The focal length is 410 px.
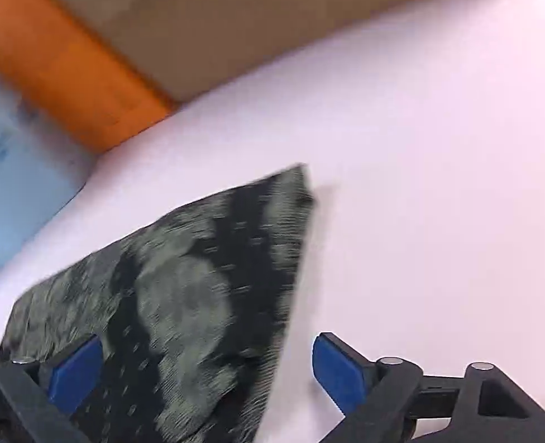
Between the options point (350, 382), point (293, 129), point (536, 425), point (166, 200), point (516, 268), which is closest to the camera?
point (536, 425)

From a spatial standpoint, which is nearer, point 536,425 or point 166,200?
point 536,425

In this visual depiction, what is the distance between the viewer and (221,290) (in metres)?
0.22

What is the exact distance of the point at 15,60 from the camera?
447 millimetres

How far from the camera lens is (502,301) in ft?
0.44

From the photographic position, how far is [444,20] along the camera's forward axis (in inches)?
9.82

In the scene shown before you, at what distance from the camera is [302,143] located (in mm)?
268

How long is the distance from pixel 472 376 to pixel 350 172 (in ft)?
0.50

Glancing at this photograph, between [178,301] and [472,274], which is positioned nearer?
[472,274]

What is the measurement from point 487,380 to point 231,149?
0.891ft

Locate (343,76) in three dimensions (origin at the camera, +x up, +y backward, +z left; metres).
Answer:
(0.104, -0.286, -0.053)

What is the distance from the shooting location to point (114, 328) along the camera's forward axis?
0.24 metres

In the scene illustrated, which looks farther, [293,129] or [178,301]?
[293,129]

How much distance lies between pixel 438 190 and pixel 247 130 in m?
0.18

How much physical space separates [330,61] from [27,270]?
0.49 meters

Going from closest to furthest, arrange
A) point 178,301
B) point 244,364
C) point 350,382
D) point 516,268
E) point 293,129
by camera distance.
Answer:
point 350,382
point 516,268
point 244,364
point 178,301
point 293,129

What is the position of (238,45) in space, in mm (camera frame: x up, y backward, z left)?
(169, -375, 28)

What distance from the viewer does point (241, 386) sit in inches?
6.84

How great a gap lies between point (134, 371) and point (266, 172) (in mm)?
150

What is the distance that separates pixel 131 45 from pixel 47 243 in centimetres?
30.0

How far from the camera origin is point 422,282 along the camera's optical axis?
0.522 feet

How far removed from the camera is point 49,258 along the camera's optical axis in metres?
0.48

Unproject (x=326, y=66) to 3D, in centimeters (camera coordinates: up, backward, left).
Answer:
(12.0, -30.8, -4.5)
